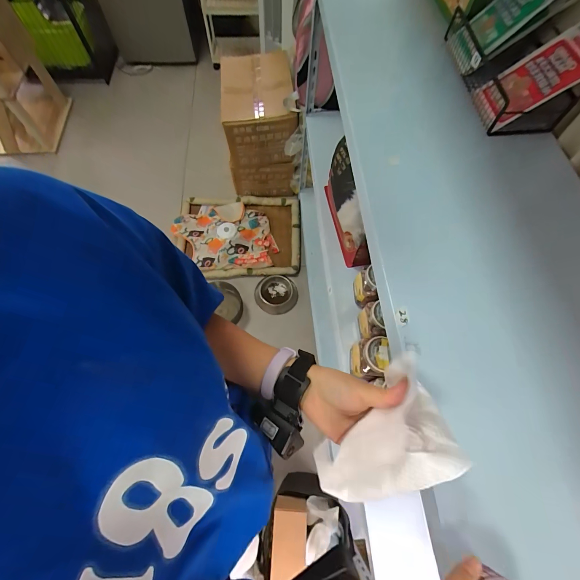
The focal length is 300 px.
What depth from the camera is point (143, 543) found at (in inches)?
7.73

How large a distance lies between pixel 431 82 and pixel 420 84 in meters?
0.057

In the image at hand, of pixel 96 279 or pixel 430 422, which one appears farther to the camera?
pixel 430 422

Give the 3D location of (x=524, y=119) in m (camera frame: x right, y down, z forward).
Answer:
(0.435, -0.316, 0.556)

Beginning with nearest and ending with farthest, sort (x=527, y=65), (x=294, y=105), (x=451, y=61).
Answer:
(x=527, y=65)
(x=451, y=61)
(x=294, y=105)

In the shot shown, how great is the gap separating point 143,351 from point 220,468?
12.0cm

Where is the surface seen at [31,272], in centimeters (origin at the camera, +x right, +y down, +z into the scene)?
(-13.2, -0.9, 15.4)

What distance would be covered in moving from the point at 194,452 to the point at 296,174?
1375 mm

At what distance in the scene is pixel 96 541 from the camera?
17.0 cm

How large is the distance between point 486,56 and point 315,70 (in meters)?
0.543

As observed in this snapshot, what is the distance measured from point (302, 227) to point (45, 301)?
135.6 cm

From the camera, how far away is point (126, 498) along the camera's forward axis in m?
0.184

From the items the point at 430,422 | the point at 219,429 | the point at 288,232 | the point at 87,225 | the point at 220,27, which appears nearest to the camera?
the point at 87,225

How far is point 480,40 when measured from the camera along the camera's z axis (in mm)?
620

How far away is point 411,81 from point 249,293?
1000 mm

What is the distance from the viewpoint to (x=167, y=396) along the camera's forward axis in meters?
0.193

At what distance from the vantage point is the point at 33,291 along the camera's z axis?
0.151 metres

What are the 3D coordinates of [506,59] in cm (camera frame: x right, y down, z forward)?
(44.6, -47.6, 62.0)

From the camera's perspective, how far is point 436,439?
10.43 inches

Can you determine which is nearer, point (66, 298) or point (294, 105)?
point (66, 298)

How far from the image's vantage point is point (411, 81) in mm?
794

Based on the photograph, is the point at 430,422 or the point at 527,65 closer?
the point at 430,422

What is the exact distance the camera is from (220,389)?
0.226m
